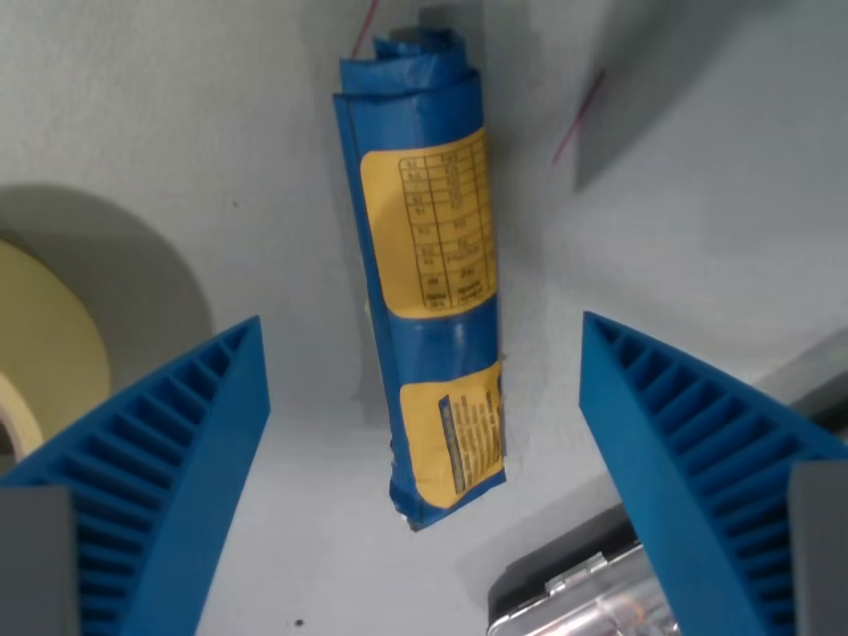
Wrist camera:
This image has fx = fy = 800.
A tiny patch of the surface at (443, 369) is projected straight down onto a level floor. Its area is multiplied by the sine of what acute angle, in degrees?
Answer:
89
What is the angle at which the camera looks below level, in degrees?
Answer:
63
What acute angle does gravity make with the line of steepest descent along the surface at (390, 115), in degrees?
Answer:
68
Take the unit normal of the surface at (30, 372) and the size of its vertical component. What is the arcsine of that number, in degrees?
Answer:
1
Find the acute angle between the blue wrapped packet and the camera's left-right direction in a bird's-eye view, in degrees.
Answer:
84
